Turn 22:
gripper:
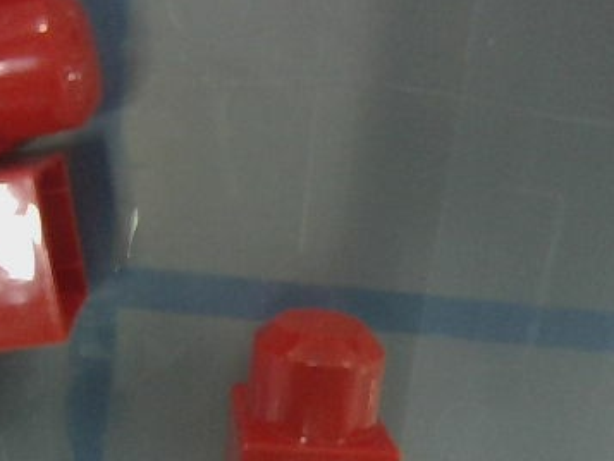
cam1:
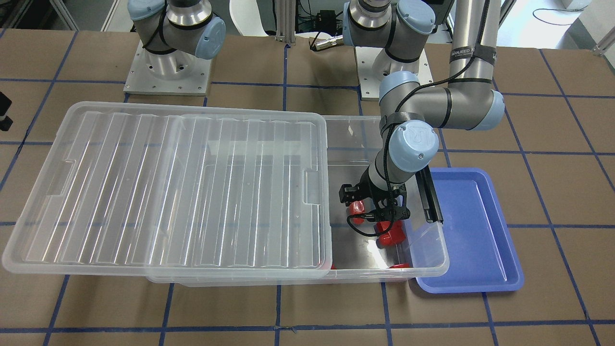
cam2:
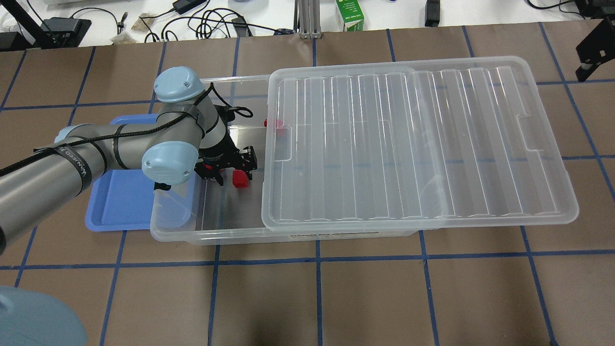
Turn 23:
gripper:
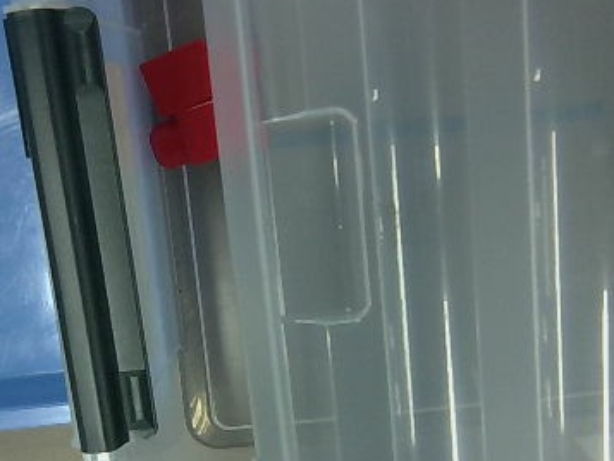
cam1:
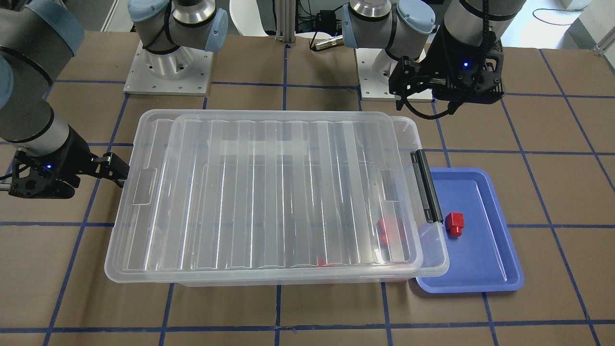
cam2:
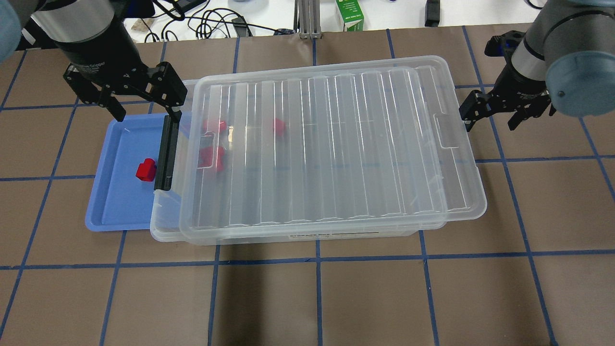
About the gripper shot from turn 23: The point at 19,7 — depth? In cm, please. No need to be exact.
30 centimetres

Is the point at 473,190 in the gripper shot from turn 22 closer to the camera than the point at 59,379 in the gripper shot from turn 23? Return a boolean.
True

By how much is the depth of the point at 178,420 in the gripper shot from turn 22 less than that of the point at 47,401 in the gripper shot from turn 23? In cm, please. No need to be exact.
29 centimetres

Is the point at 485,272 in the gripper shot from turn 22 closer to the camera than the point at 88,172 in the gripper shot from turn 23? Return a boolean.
True

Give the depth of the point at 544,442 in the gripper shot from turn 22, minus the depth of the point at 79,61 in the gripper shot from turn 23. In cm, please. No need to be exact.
-10 centimetres

